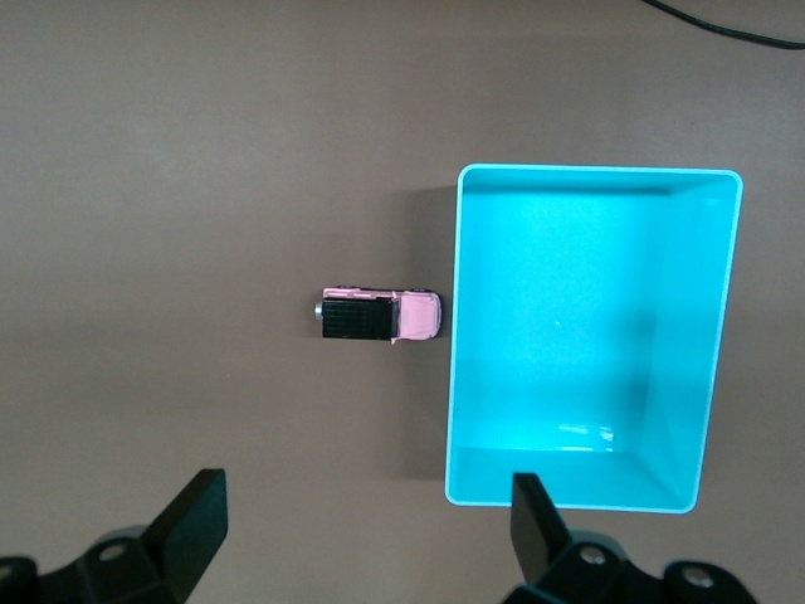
Using camera axes x right, y down, z forward, what displacement in millimeters would take the gripper's fingertips to the pink jeep toy?
[-37, -50, 310]
